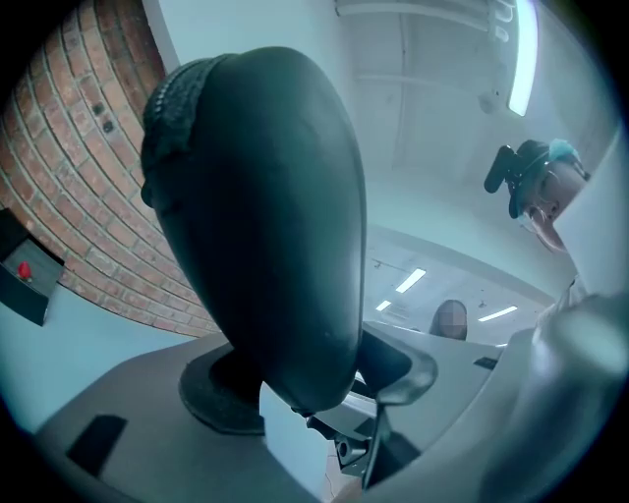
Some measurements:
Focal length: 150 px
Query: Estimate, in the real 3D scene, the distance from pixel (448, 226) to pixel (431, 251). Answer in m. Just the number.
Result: 0.313
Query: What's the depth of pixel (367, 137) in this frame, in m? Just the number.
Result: 1.603
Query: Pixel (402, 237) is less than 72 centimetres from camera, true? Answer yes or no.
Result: No.
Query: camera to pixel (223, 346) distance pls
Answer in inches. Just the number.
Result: 2.6
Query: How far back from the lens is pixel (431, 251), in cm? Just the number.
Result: 114.0
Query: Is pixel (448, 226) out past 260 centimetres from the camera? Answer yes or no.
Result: No.
